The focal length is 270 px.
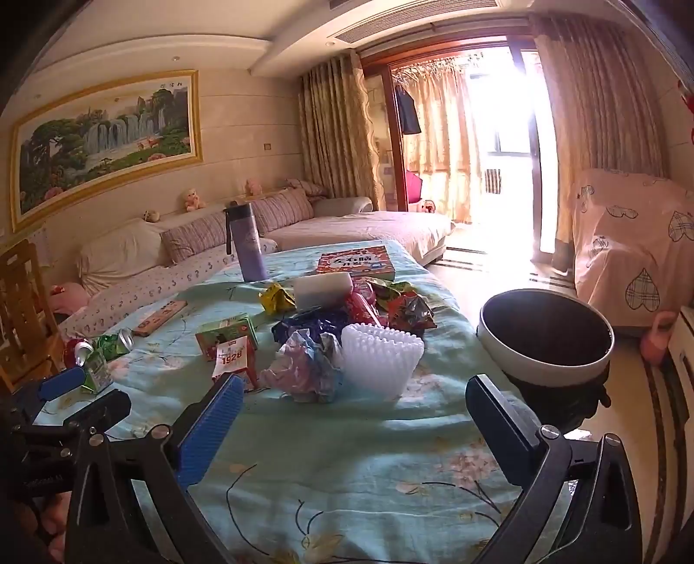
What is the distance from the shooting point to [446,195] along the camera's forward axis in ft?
11.338

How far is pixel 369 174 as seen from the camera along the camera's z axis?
246.5 centimetres

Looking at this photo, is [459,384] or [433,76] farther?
[433,76]

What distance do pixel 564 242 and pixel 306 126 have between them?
289.3 centimetres

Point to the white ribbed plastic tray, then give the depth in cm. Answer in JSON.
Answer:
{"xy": [382, 362], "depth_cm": 24.1}

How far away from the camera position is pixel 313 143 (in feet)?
8.870

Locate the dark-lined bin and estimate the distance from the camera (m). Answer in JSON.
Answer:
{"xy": [547, 343], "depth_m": 0.352}

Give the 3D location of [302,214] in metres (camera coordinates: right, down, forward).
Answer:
(-0.488, -0.801, 2.477)

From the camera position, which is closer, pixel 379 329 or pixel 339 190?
pixel 379 329

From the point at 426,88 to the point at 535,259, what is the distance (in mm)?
2848

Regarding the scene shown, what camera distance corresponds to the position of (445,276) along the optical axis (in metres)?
1.831

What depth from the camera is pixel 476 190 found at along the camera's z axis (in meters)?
3.114

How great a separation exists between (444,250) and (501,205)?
1.634m

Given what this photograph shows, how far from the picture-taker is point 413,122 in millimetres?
2905

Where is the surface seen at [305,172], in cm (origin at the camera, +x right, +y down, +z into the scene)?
(-57.0, -152.6, 296.4)

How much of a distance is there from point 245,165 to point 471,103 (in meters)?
2.974

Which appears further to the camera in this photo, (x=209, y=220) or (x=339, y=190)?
(x=339, y=190)

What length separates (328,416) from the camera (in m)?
0.236

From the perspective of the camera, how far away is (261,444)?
211mm
